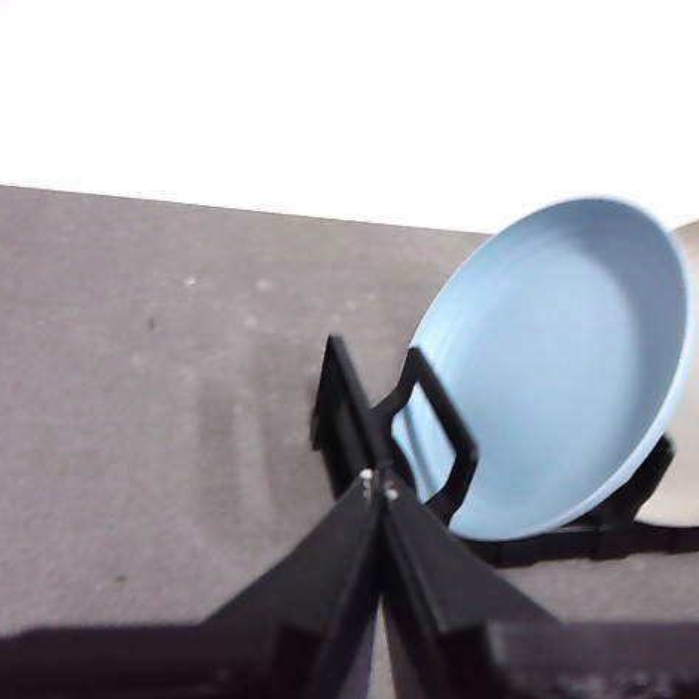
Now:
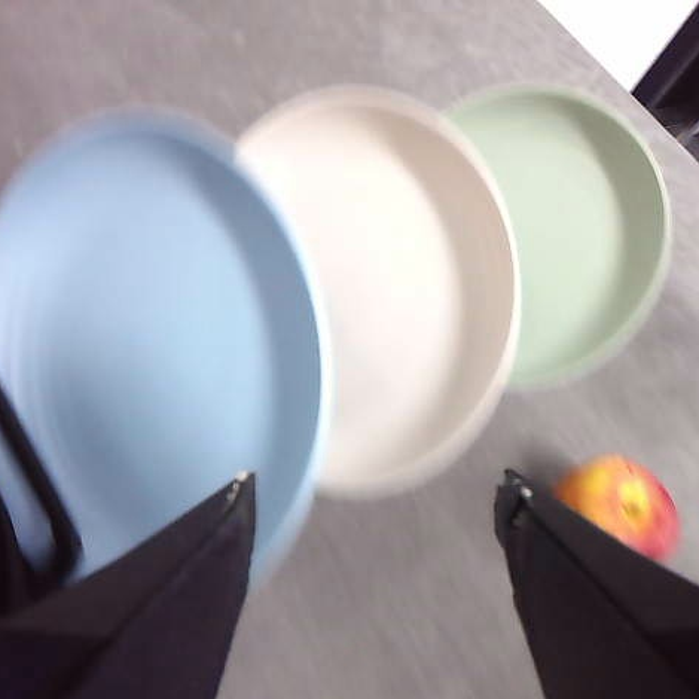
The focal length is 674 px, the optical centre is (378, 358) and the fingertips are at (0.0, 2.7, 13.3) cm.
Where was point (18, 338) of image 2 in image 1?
[446, 350]
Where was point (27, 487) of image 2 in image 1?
[445, 432]
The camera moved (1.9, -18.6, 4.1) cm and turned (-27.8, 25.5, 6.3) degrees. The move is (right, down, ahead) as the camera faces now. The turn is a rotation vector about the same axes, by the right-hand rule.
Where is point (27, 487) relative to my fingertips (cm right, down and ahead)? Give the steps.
Match in image 1: (445, 432)
Lens distortion: small
With the camera's turn undone = (445, 432) rotated by (27.8, -25.5, -6.3) degrees = (111, 90)
Disparity in y = 90 - 487 = -397 px
Pixels from centre = 90 - 358 = -268 px
Depth = (focal length · move down - pixels from centre · move ahead) / disparity = (674 · (-18.6) - (-268) · 4.1) / (-397) = (-12536.4 - (-1098.8)) / (-397) = -11437.6 / (-397) = 28.8 cm
Right of the camera = (x - centre x) · depth / focal length = (27 - 378) · 28.8 / 674 = -15.0 cm
Down from the camera = (y - centre y) · depth / focal length = (487 - 358) · 28.8 / 674 = 5.5 cm
From the fingertips = (right, down, depth) - fingertips = (-15.0, 5.5, 28.8) - (0.0, 2.7, 13.3) = (-15.0, 2.8, 15.5) cm
Between the fingers? no
